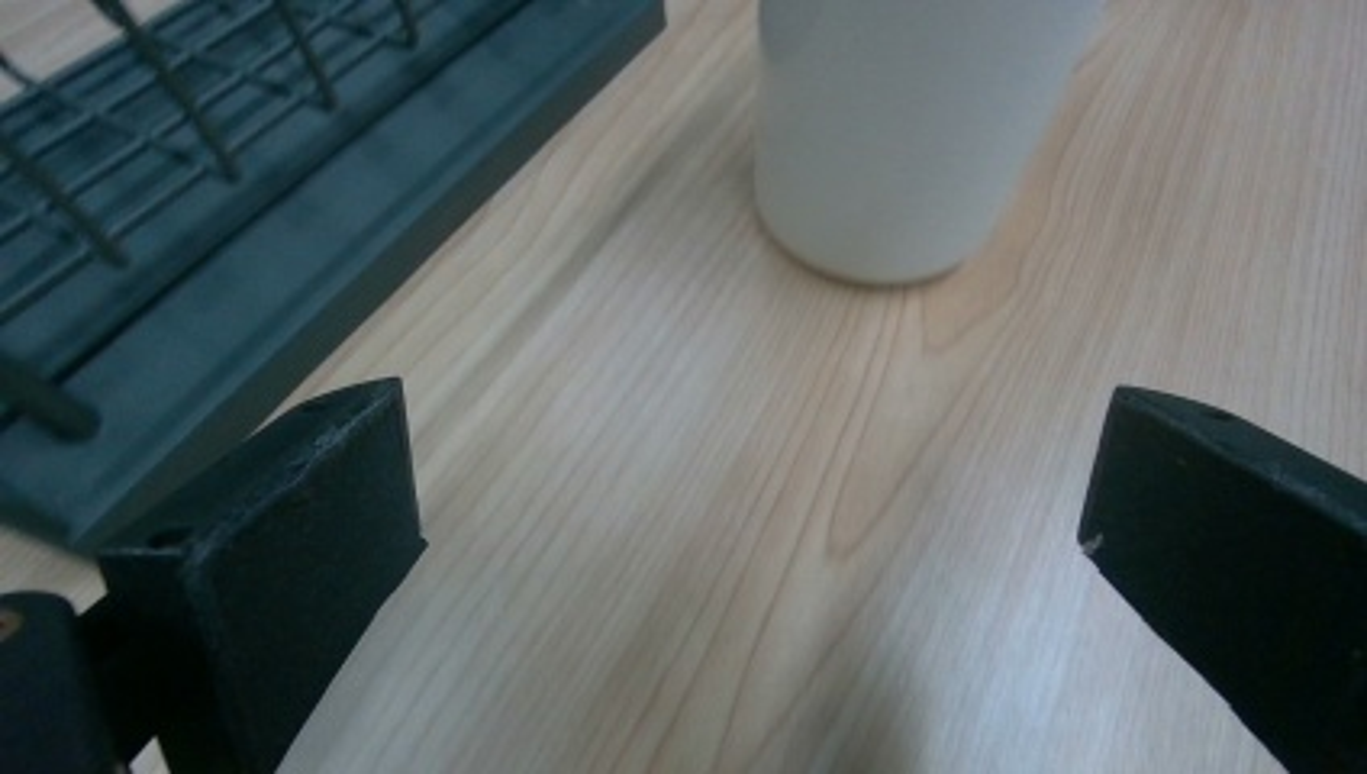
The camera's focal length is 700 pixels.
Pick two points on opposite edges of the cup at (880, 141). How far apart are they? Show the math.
True size ≈ 6.1 cm
Edges: (759, 141), (1036, 141)
Size in the image = 1036 - 759 = 277 px
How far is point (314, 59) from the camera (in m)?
0.148
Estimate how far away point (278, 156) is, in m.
0.177
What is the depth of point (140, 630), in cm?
5.6
